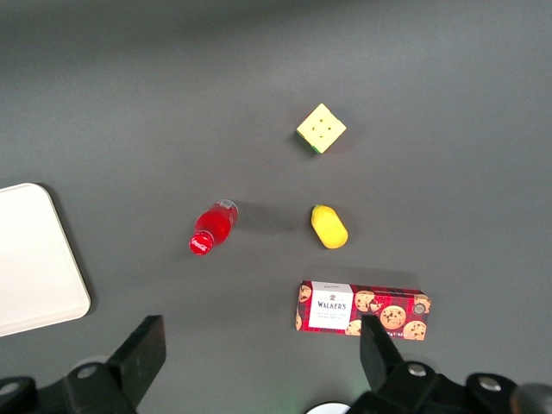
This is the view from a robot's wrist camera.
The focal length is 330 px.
Distance, the spot at pixel 434,339 to the spot at pixel 84,141 in millimeters? Answer in JSON.
Answer: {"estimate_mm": 762}
Any idea how far the spot at pixel 526,173 is from the spot at pixel 134,82 in millimeters? Answer in JSON.
Answer: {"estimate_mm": 714}
Measure the spot at pixel 478,328 to the spot at pixel 523,209, straight line. I need it in millimeters. Answer in JSON.
Answer: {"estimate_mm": 252}
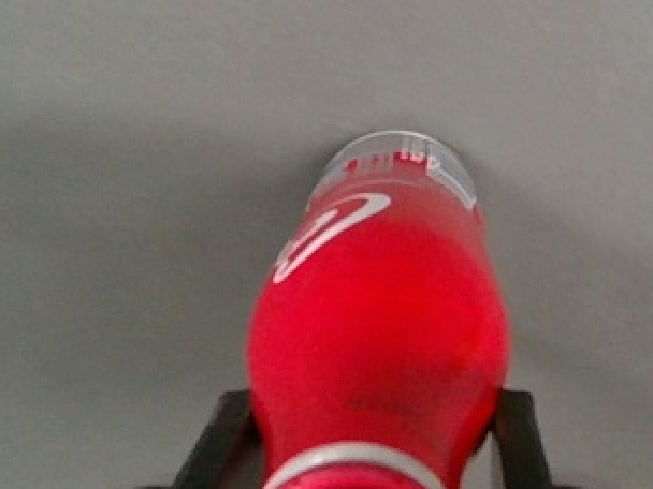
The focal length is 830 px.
Distance, the spot at pixel 187,440 to the spot at pixel 13,314 in millimeters? Answer in JSON.
Answer: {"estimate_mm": 75}
Any idea how far the spot at pixel 194,241 is from the spot at pixel 153,393 in millimeters? Answer in JSON.
Answer: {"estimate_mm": 59}
Measure the spot at pixel 628,174 to the spot at pixel 439,187, straight line. I need it in millimeters. Answer in JSON.
Answer: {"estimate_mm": 85}
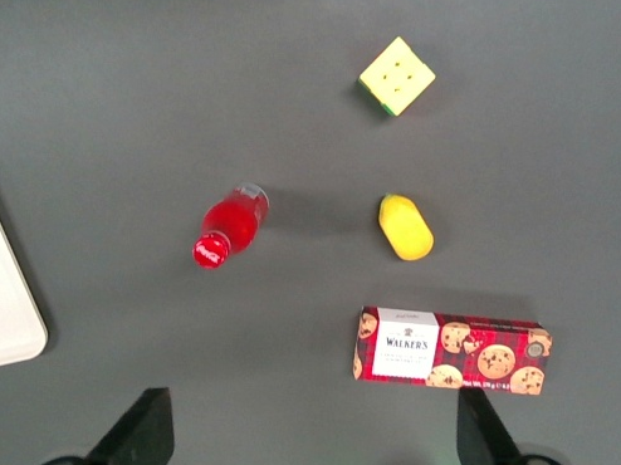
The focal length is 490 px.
Distance, the spot at pixel 489,270 to the spot at pixel 543,88 in millimeters? Answer in JSON.
Answer: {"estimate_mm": 228}
Any idea how far the spot at pixel 455,336 is from the spot at pixel 172,87 in millimeters? Answer in JSON.
Answer: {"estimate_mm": 444}
Measure the spot at pixel 588,180 to the spot at pixel 187,176, straight line. I need it in millimeters. Answer in JSON.
Answer: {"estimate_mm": 484}
